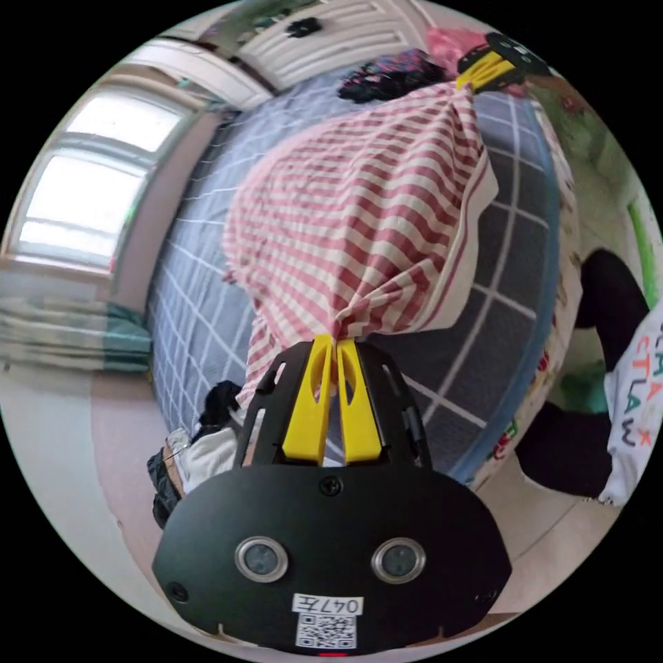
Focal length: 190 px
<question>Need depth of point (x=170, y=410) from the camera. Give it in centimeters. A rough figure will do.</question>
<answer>Approx. 83 cm.</answer>
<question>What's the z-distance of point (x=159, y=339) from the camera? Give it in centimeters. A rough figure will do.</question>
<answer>Approx. 95 cm.</answer>
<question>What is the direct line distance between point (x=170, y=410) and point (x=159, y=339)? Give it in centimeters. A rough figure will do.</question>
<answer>Approx. 46 cm.</answer>
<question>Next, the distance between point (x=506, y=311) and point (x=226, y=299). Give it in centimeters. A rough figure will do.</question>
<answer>Approx. 68 cm.</answer>
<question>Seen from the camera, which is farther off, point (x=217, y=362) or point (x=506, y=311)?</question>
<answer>Point (x=217, y=362).</answer>
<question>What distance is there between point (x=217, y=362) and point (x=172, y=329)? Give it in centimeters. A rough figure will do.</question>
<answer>Approx. 56 cm.</answer>
